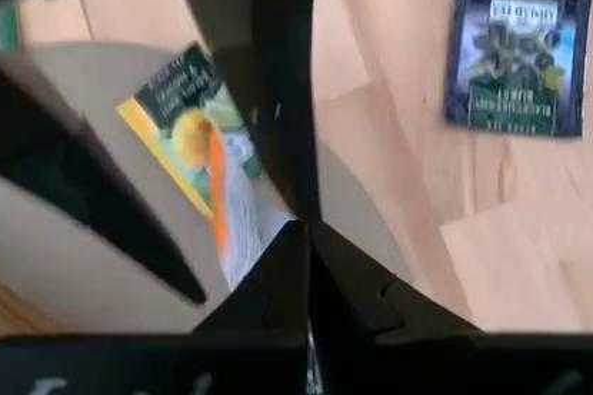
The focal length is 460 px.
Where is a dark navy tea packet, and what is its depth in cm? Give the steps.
Pixel: (520, 25)
Edges: (450, 52), (585, 63)
Apparent size = √((585 - 450)² + (63 - 52)²) = 135 px
Actual size ≈ 6.5 cm
Distance = focal length · actual size / apparent size = 460 · 6.5 / 135 = 22.1 cm
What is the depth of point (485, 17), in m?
0.228
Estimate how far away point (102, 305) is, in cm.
23.7
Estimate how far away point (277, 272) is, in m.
0.078
